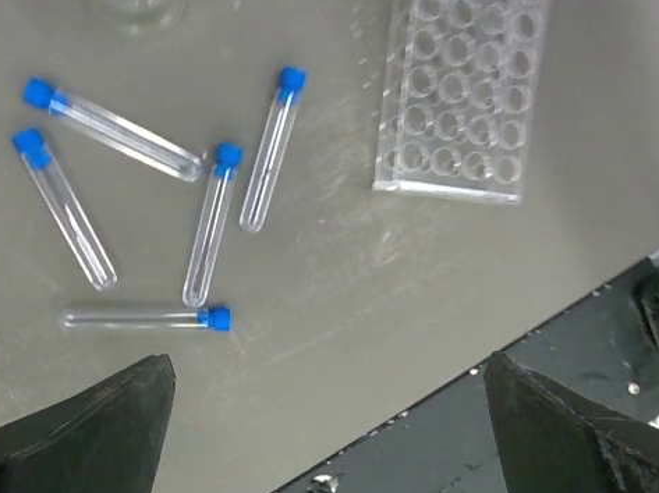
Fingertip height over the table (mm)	164
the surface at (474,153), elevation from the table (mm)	32
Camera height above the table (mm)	302
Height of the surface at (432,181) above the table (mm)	31
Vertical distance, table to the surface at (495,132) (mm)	32
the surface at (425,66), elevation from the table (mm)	25
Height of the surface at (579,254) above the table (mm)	0
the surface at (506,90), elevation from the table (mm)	31
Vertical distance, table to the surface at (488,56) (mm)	30
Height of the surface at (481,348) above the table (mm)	0
